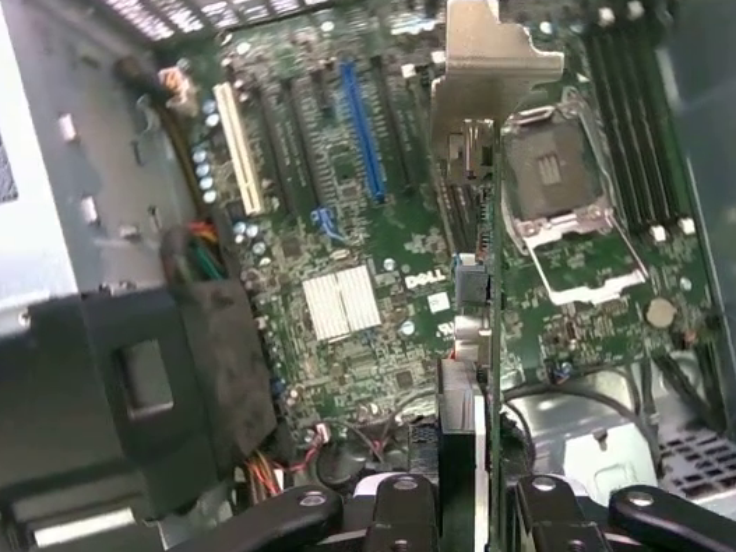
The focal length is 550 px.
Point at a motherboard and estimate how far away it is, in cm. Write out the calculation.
Pixel: (351, 228)
Opposite edges: (225, 218), (670, 122)
Span in the image = √((670 - 225)² + (218 - 122)²) = 455 px
Real span ≈ 30.9 cm
Depth = focal length · real span / span in the image = 550 · 30.9 / 455 = 37.4 cm
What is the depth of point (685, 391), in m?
0.40
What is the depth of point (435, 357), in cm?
37.6
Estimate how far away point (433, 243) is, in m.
0.37
